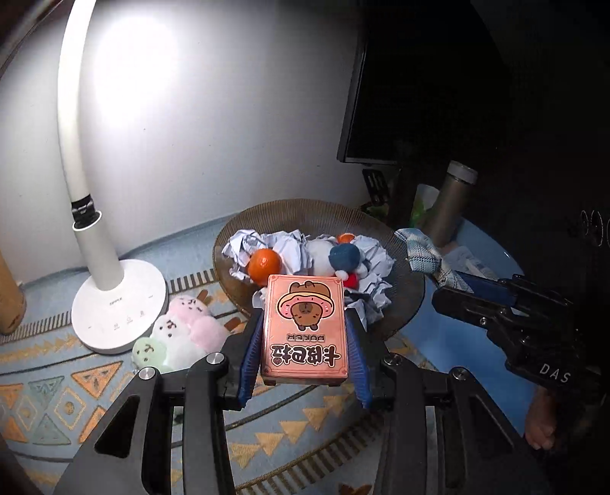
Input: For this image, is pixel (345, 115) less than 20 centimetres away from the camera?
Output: No.
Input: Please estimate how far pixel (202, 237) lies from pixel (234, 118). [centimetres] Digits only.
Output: 20.0
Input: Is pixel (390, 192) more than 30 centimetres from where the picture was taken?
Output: Yes.
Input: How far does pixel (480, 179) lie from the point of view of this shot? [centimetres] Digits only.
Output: 40.4
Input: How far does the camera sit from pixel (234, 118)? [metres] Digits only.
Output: 0.296
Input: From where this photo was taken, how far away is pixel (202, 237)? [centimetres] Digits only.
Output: 37.1
